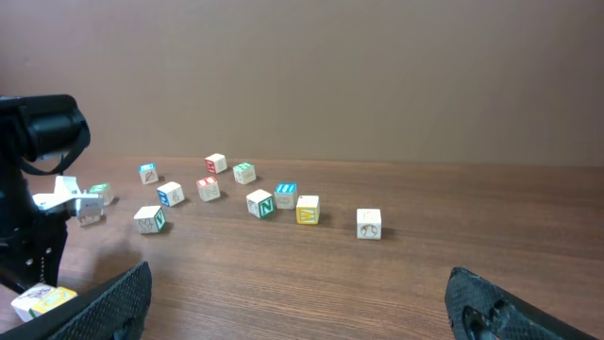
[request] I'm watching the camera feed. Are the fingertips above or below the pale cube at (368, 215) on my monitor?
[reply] below
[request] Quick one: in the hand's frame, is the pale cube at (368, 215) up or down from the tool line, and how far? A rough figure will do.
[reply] down: 15 cm
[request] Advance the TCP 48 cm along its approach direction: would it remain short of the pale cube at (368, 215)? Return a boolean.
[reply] false
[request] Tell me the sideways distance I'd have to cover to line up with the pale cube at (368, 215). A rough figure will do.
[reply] right: 9 cm
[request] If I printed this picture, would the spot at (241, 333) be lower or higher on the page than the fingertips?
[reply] lower
